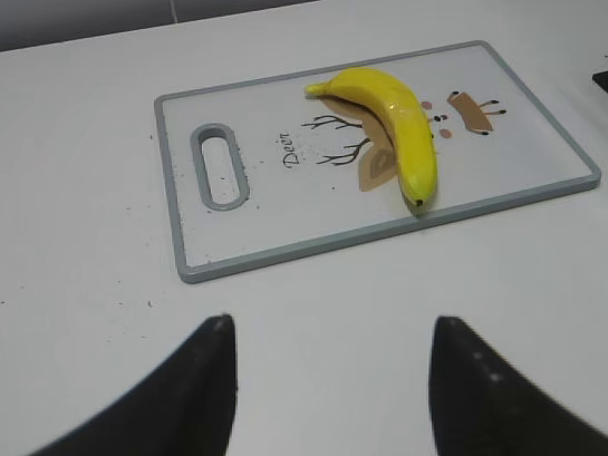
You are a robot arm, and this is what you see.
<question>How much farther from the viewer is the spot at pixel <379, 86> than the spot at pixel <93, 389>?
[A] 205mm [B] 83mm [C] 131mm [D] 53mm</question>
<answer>C</answer>
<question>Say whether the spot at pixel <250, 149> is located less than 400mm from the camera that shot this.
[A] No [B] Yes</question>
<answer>A</answer>
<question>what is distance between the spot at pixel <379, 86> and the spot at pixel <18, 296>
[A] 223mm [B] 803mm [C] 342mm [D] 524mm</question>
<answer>C</answer>
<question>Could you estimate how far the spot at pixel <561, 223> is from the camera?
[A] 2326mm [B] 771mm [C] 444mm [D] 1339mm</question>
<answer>C</answer>
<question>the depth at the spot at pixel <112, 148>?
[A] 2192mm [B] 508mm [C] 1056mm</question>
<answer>B</answer>
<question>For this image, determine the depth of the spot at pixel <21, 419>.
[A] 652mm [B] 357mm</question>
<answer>B</answer>
